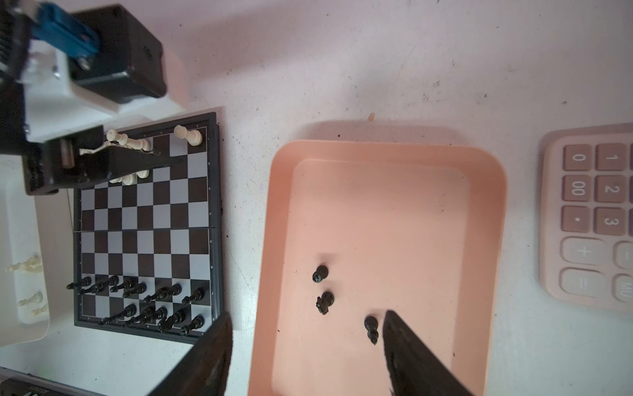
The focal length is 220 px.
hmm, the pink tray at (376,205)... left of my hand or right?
right
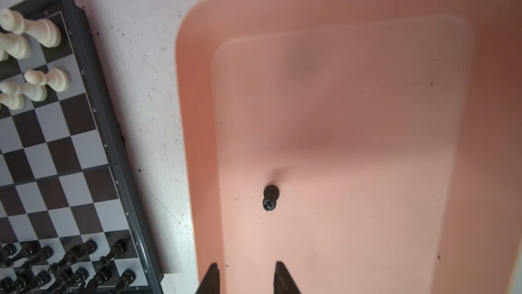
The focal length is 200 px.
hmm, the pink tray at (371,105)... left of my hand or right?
right
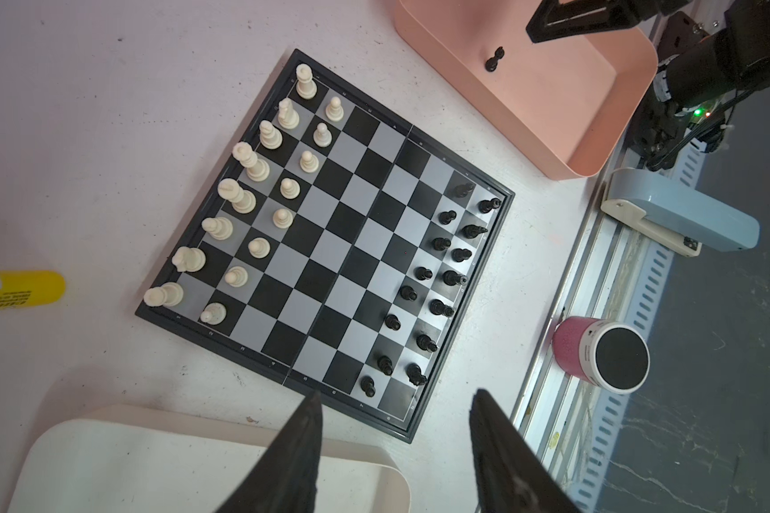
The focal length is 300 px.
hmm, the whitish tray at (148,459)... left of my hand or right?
left
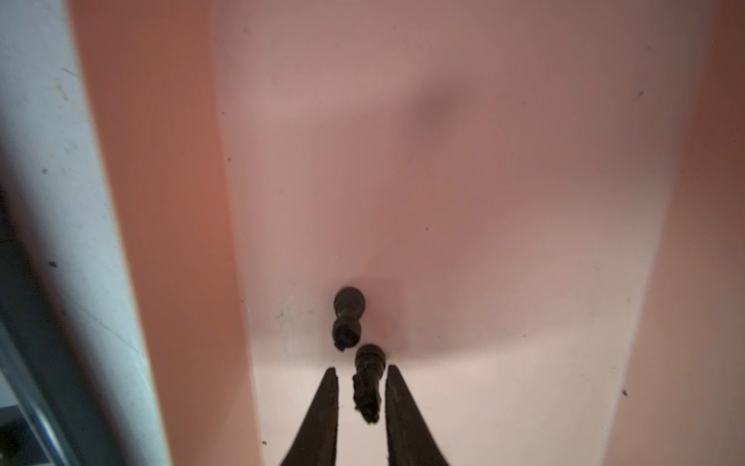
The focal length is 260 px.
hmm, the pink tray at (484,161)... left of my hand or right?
right
